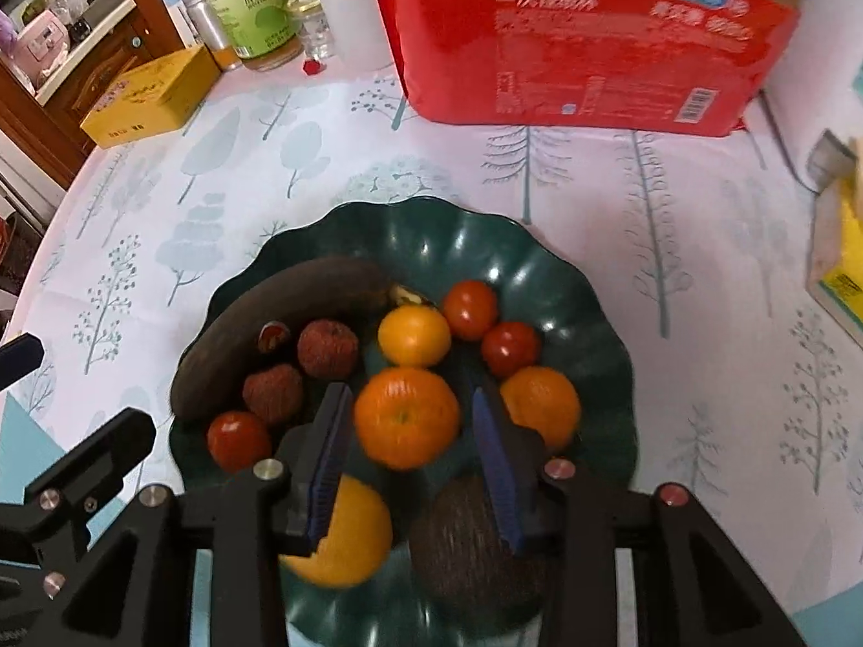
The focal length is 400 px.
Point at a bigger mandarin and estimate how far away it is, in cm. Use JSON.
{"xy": [407, 419], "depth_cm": 15.5}
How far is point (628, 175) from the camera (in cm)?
23.5
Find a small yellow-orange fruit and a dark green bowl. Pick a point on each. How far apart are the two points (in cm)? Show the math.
Small yellow-orange fruit: pixel (414, 336), depth ≈ 17.8 cm
Dark green bowl: pixel (540, 247), depth ≈ 19.6 cm
Gap across the image ≈ 7.8 cm
Depth gap = 19.6 - 17.8 = 1.8 cm
Distance = √(gap across the image² + depth gap²) = √(7.8² + 1.8²) = 8.0 cm
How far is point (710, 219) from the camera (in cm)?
21.2
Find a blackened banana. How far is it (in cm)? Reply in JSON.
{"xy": [281, 318], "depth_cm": 19.0}
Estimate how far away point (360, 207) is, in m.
0.22
